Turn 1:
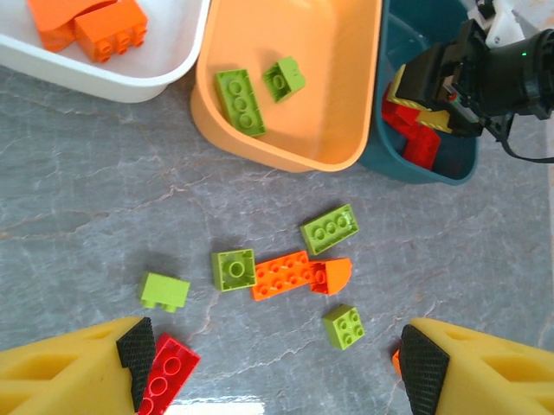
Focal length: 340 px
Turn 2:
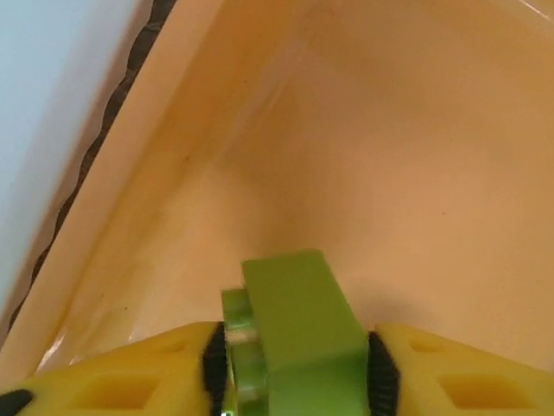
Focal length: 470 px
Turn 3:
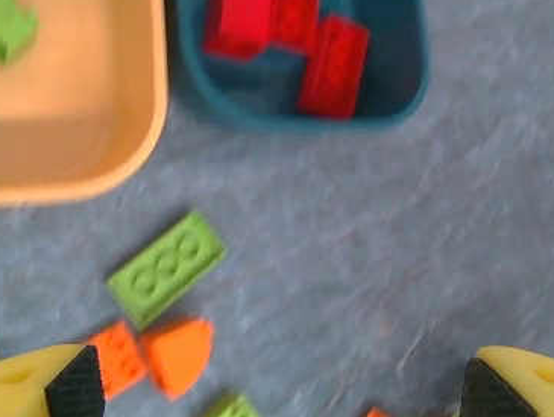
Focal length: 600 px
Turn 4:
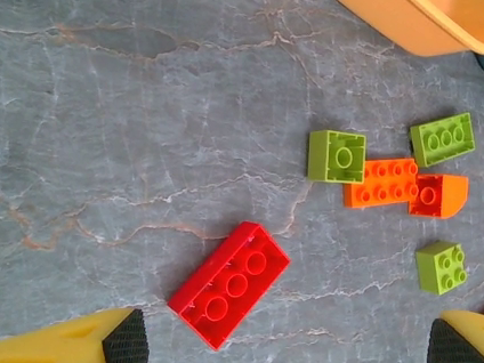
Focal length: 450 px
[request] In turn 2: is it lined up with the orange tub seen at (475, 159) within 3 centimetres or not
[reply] no
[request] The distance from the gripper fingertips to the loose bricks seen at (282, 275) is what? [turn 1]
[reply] 22.7 centimetres
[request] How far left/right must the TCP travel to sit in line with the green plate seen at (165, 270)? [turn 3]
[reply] left by 6.7 centimetres
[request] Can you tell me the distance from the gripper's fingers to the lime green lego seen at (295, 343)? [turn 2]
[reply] 0.9 centimetres
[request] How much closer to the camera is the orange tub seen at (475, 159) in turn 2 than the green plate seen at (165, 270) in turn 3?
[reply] 20.0 centimetres
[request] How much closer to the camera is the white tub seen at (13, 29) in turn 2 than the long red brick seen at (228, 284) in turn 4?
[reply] 12.7 centimetres
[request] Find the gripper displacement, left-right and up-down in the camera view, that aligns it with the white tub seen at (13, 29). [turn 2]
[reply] left by 7.2 centimetres and up by 5.4 centimetres
